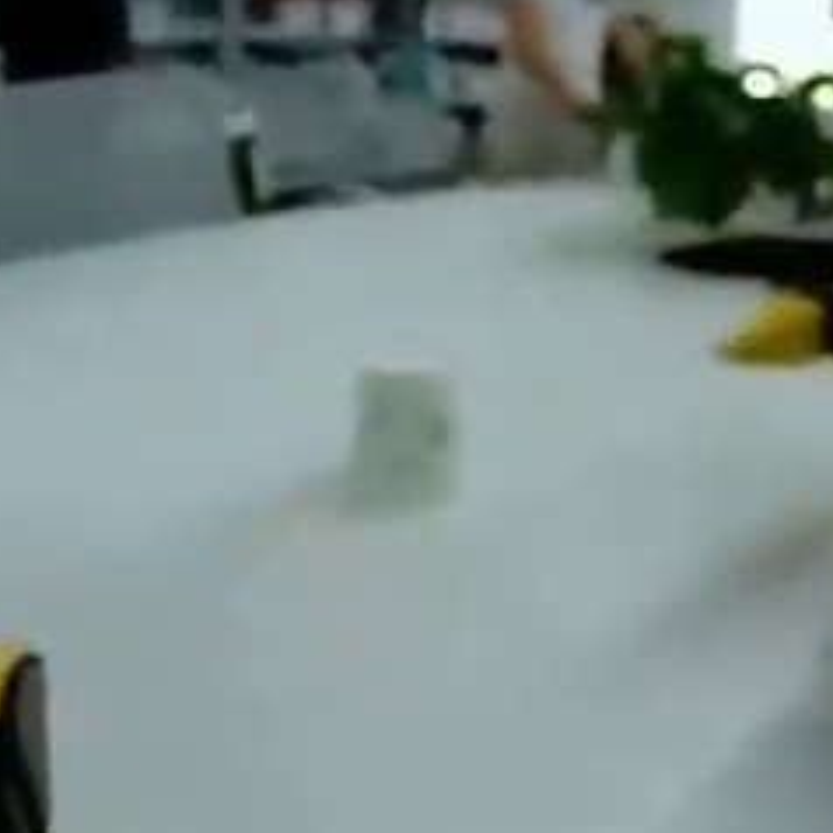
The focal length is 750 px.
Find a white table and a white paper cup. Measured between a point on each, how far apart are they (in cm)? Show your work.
White table: pixel (120, 533), depth ≈ 38.8 cm
White paper cup: pixel (400, 432), depth ≈ 41.7 cm
Difference across the image ≈ 17.0 cm
Depth difference = 41.7 - 38.8 = 2.9 cm
Straight-line distance = √(difference across the image² + depth difference²) = √(17.0² + 2.9²) = 17.2 cm
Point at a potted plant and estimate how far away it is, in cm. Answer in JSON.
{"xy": [733, 134], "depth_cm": 79.3}
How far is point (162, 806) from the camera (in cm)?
22.7
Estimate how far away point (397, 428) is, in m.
0.417
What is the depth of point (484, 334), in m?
0.696
